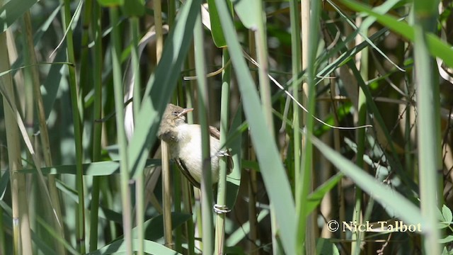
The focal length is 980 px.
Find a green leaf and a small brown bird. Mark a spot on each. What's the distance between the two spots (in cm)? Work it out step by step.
Green leaf: at (88, 168), depth ~ 90.3 cm
Small brown bird: at (190, 144), depth ~ 99.5 cm
Difference across the image ~ 9.3 cm
Depth difference = 99.5 - 90.3 = 9.2 cm
Distance = sqrt(difference across the image**2 + depth difference**2) = sqrt(9.3**2 + 9.2**2) = 13.1 cm
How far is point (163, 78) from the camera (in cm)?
68.9
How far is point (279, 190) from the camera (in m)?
0.651
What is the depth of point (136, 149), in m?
0.677
